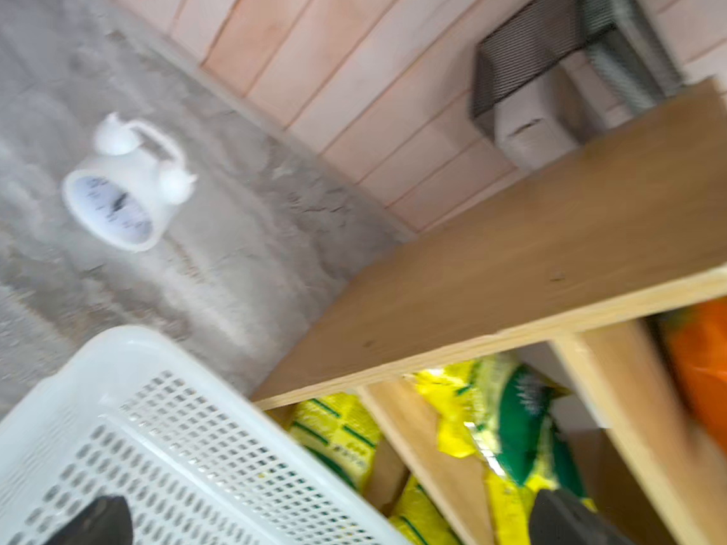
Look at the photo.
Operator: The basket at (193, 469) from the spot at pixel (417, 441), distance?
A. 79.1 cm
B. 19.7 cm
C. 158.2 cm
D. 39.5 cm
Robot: B
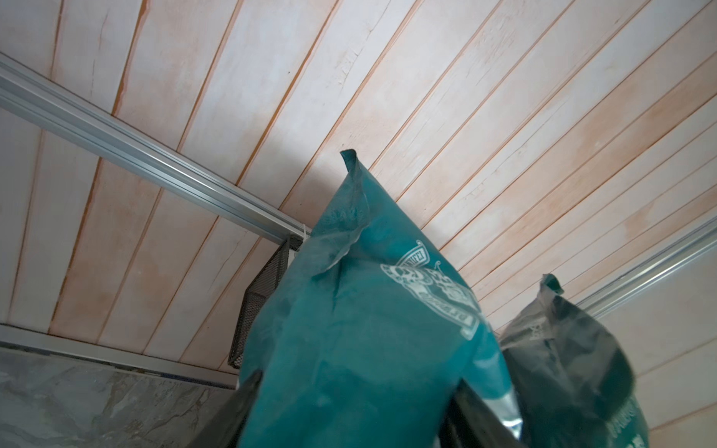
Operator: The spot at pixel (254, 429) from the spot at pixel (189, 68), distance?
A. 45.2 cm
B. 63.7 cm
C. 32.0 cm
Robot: C
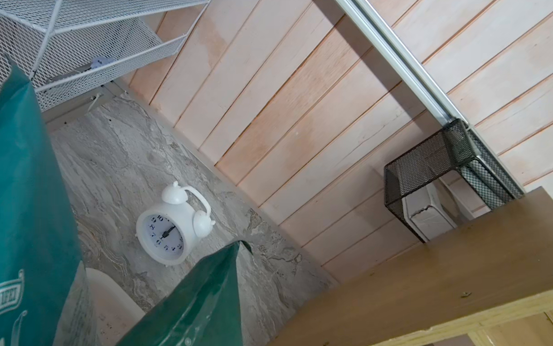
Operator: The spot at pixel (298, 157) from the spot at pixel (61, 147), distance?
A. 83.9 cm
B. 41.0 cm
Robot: B
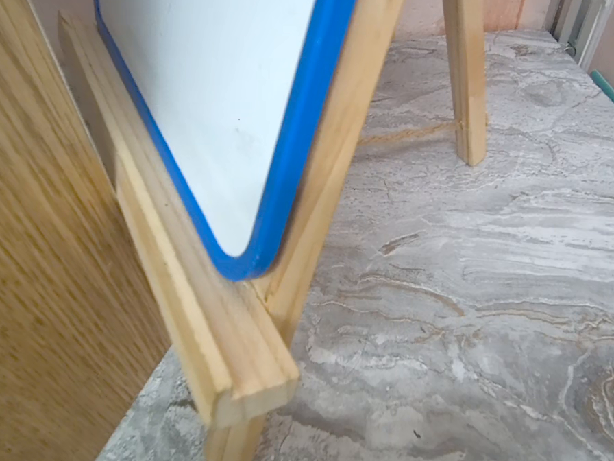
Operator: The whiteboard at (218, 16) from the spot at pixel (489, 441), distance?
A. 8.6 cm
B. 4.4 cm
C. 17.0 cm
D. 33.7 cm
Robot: C
